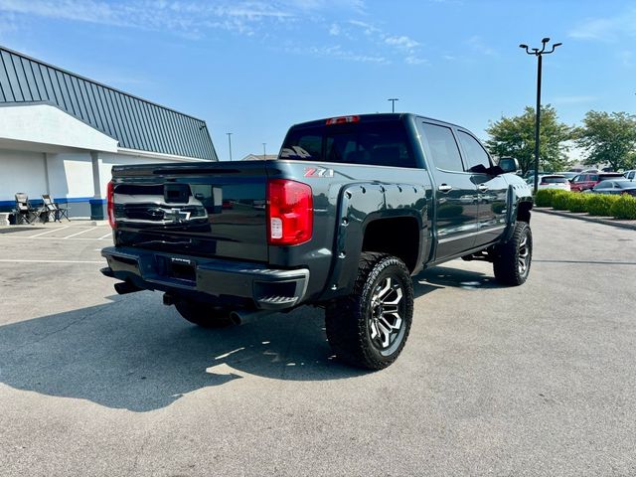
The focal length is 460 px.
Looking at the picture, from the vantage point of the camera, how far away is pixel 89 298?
585cm

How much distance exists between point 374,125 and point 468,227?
152 cm

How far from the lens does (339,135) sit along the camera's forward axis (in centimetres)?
477

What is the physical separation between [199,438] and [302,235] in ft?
4.42

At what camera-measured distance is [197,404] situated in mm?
3064

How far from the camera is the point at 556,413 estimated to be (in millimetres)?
2918

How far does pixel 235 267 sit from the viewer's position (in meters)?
2.93

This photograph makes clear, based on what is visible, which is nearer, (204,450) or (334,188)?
(204,450)

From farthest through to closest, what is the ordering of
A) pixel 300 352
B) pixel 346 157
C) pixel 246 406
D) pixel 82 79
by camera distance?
pixel 82 79, pixel 346 157, pixel 300 352, pixel 246 406

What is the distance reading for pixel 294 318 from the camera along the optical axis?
194 inches

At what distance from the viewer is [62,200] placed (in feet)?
59.5

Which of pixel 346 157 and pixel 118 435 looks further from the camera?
pixel 346 157

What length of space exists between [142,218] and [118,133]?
1907cm

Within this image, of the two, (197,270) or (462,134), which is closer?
(197,270)

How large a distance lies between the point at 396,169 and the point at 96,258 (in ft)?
23.9

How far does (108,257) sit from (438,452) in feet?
9.37

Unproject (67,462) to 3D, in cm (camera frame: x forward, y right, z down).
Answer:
(244, -134, 120)

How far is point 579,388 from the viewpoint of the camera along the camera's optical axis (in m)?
3.27

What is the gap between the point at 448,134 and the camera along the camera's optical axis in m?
4.96

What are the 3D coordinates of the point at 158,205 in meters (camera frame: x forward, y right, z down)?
(3.43, -1.20, -0.25)

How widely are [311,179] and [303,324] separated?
2.22 metres

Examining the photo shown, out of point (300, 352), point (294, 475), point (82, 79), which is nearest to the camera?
point (294, 475)

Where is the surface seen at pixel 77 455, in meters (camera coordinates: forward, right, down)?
(2.50, -1.32, 1.19)
